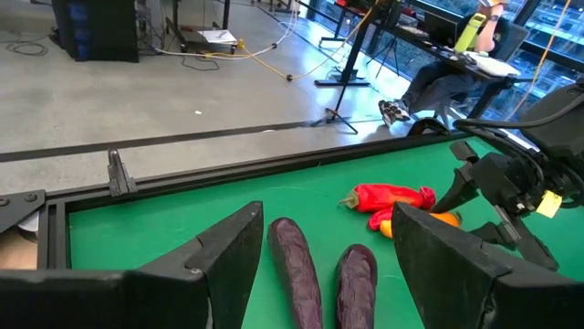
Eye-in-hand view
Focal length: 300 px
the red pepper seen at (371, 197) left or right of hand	right
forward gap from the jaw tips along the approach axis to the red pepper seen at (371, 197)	10.5 inches
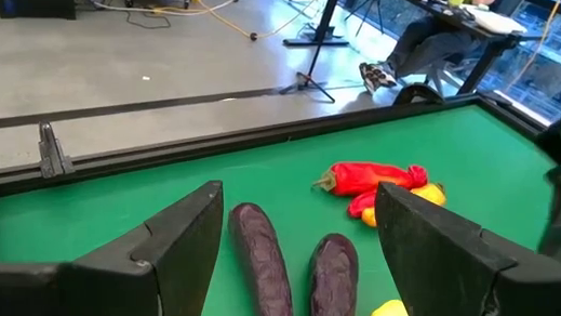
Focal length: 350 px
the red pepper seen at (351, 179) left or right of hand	right
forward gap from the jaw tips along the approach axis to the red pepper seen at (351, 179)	10.5 inches
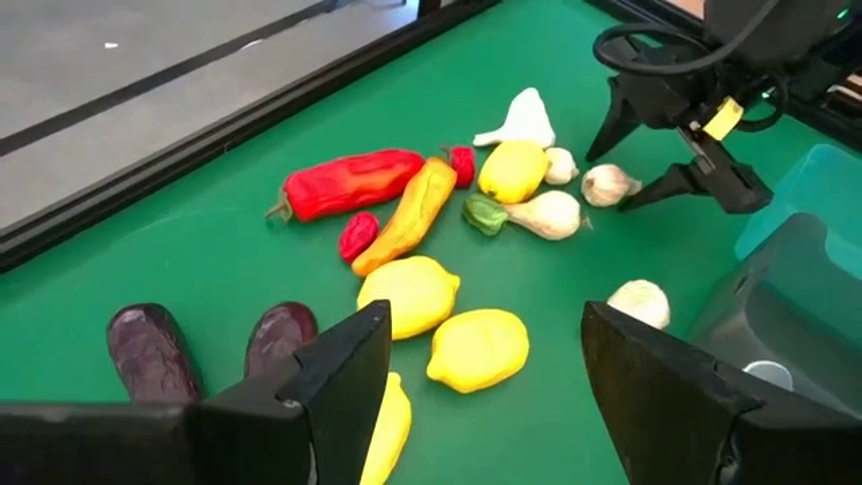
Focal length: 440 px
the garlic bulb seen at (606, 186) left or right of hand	right
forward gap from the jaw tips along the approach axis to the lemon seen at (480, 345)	5.2 inches
